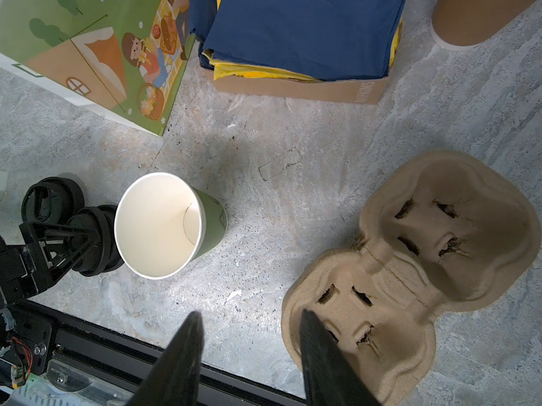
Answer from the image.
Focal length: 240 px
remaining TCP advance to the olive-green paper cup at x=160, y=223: 16.9 cm
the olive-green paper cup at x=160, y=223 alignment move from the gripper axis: left: 9.9 cm, down: 7.4 cm
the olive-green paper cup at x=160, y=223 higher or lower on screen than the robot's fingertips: higher
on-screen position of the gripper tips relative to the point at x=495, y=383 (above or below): above
